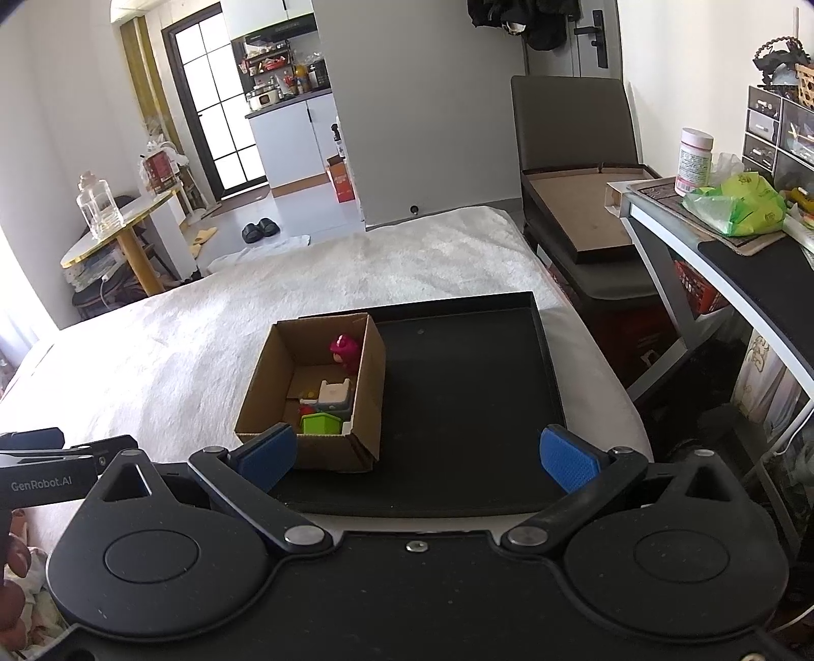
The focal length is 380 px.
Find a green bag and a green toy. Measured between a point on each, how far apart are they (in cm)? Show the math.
Green bag: pixel (716, 205), depth ≈ 26.8 cm
Green toy: pixel (318, 423), depth ≈ 39.4 cm
Gap across the image ≈ 45.6 cm
Depth gap = 39.4 - 26.8 = 12.6 cm
Distance = sqrt(gap across the image^2 + depth gap^2) = sqrt(45.6^2 + 12.6^2) = 47.3 cm
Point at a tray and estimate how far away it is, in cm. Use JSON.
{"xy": [470, 384], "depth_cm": 46.2}
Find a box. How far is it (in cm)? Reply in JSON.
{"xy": [295, 361], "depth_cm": 51.2}
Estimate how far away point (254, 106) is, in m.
2.049
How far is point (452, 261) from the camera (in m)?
0.683
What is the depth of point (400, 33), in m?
1.130
